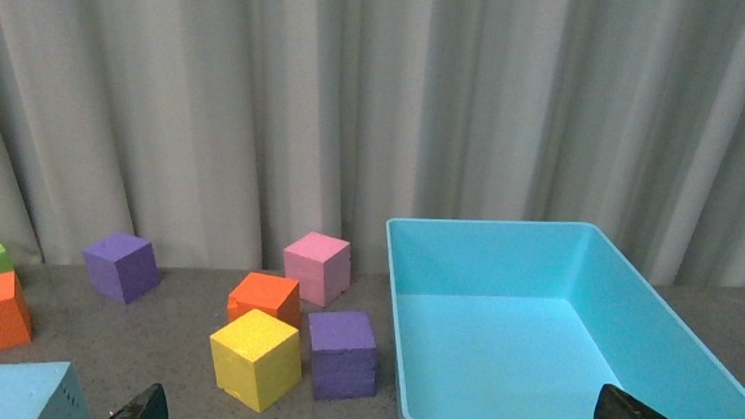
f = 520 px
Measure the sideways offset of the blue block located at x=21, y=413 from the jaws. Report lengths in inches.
8 in left
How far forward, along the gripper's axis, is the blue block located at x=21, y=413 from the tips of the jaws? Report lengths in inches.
6 in
